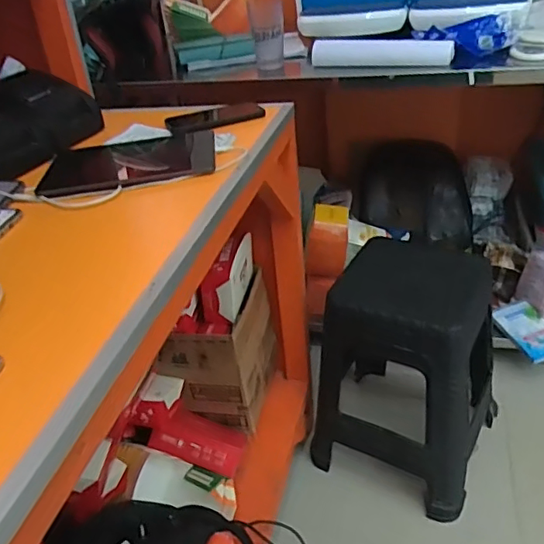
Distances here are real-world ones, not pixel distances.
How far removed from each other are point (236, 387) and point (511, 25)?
984mm

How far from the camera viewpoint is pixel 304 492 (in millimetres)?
1295

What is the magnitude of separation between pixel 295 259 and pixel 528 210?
1.022 m

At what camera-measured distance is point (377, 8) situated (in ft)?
4.590

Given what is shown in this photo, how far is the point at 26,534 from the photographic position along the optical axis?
0.375 metres

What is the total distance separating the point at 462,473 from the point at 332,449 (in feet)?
0.956

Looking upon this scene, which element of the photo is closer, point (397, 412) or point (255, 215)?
point (255, 215)

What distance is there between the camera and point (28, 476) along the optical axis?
0.377m

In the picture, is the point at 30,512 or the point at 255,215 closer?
the point at 30,512

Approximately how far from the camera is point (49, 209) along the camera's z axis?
2.457 feet

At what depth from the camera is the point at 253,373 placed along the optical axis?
3.707 feet

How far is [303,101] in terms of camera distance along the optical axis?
1.780 metres

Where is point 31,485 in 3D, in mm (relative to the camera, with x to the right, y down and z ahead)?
(-164, 146, 378)

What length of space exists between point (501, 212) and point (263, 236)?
1.001 meters

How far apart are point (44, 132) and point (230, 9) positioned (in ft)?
2.700

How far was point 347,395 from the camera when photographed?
5.197 ft

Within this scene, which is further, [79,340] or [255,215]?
[255,215]

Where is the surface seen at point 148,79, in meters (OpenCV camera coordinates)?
(-0.339, -0.528, 1.515)

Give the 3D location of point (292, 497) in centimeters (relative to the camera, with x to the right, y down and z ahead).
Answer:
(4.8, 53.0, 129.5)

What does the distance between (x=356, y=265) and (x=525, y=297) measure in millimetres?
612

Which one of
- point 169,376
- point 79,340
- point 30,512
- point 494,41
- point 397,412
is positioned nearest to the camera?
point 30,512

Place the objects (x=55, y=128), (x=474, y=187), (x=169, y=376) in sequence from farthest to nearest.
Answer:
(x=474, y=187) → (x=169, y=376) → (x=55, y=128)

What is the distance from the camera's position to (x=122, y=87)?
1.440 meters
